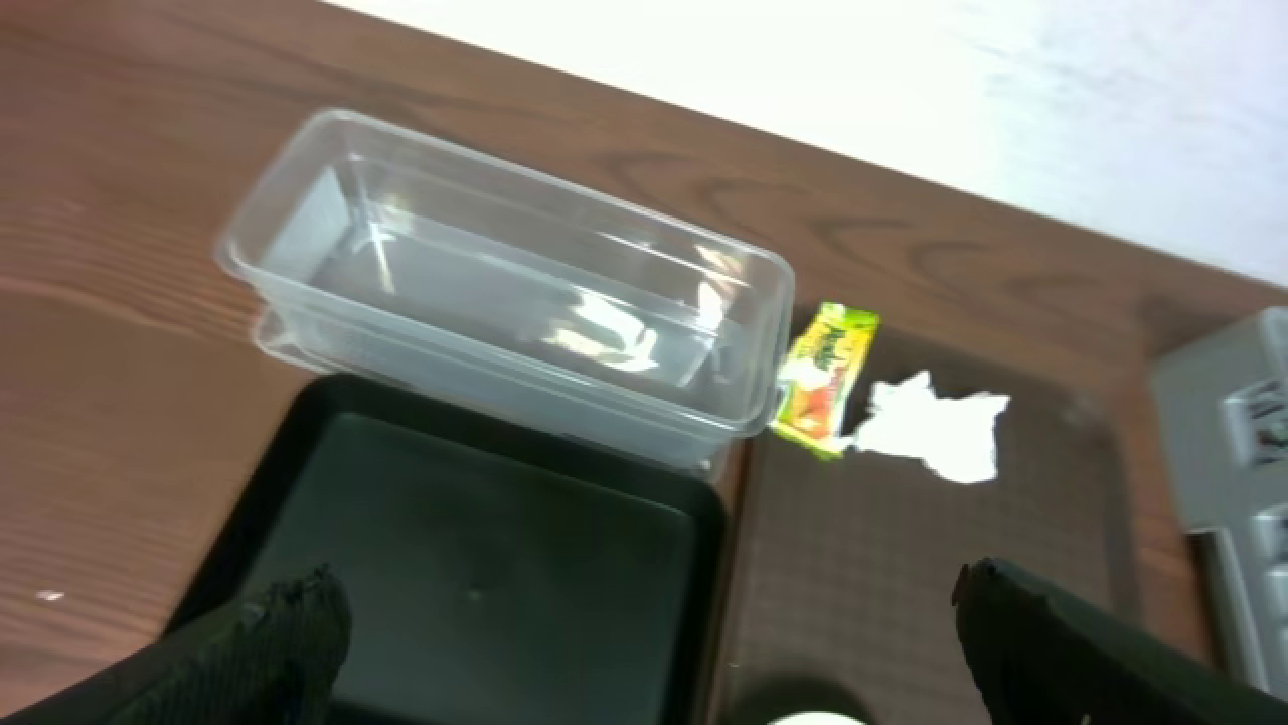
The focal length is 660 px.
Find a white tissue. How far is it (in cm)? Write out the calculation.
Pixel: (922, 425)
Endpoints: (870, 405), (995, 443)
Size in the image = √((995 - 870)² + (443 - 405)²) = 131 px
Real size ≈ 9.8 cm
Depth = focal length × real size / size in the image = 660 × 9.8 / 131 = 49.4 cm
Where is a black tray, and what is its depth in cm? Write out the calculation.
Pixel: (516, 546)
Endpoints: (233, 515), (703, 656)
Size in the image = √((703 - 233)² + (656 - 515)²) = 491 px
Real size ≈ 27.4 cm
Depth = focal length × real size / size in the image = 660 × 27.4 / 491 = 36.8 cm
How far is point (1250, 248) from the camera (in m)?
0.643
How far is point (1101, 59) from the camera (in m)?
0.514
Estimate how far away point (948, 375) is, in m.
0.531
